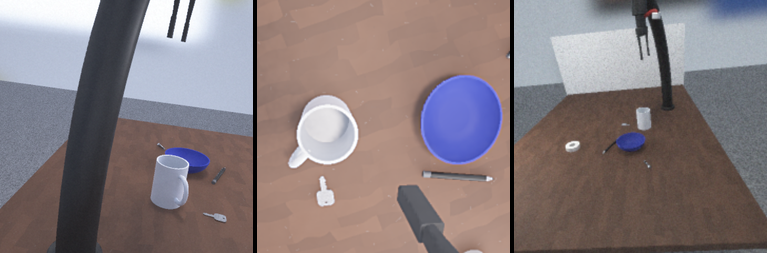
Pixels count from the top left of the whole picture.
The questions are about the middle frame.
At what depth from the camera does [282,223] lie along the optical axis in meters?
0.537

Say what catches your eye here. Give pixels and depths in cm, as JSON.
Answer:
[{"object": "bowl", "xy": [461, 119], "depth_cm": 54.9}, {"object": "key", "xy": [325, 194], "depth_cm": 53.5}, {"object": "mug", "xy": [325, 132], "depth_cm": 51.4}, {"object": "pen", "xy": [455, 175], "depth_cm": 56.0}]

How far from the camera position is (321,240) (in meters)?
0.555

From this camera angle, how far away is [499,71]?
0.550 m

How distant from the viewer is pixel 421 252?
0.593m

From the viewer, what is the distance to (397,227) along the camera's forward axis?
0.573 metres

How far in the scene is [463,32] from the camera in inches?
20.71
